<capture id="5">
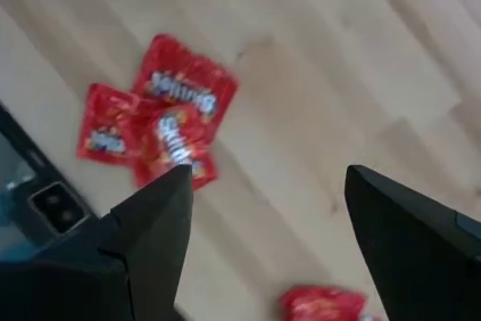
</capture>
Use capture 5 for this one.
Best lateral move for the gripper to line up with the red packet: left.
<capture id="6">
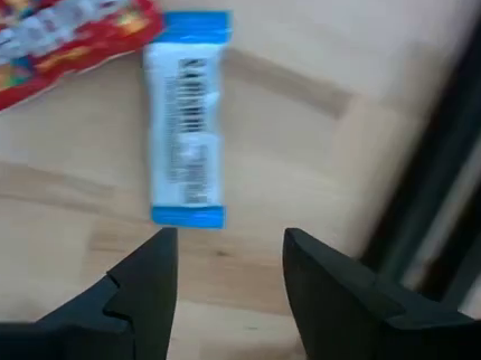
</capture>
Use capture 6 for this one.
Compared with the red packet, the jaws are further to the right in the image.
